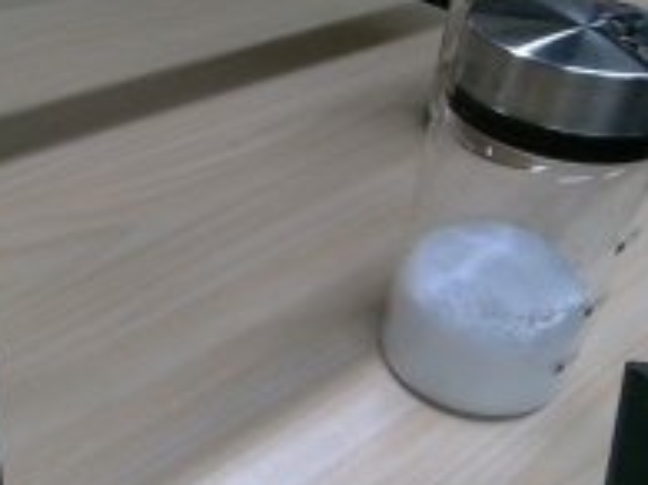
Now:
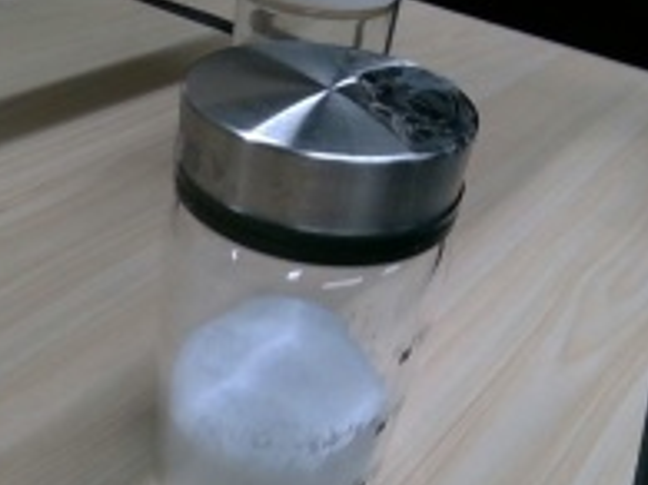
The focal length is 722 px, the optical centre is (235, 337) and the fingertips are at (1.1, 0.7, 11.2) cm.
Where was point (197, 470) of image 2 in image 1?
[426, 337]
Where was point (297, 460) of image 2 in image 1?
[516, 330]
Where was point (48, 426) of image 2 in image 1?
[284, 311]
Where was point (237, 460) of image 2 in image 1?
[465, 327]
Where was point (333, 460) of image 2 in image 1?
[546, 333]
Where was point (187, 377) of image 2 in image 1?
[421, 267]
